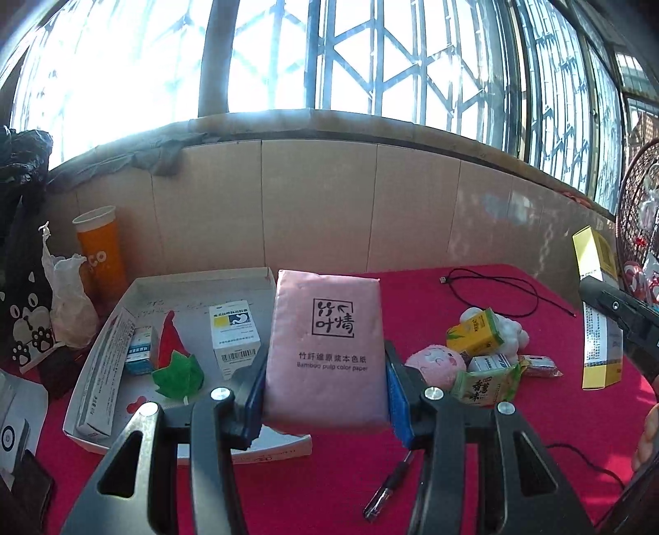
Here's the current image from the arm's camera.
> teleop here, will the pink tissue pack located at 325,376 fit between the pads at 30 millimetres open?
No.
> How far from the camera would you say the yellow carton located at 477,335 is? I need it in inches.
10.2 inches.
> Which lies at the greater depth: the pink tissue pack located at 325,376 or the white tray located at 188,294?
The white tray.
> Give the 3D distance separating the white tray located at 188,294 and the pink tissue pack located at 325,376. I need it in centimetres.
38.2 centimetres.
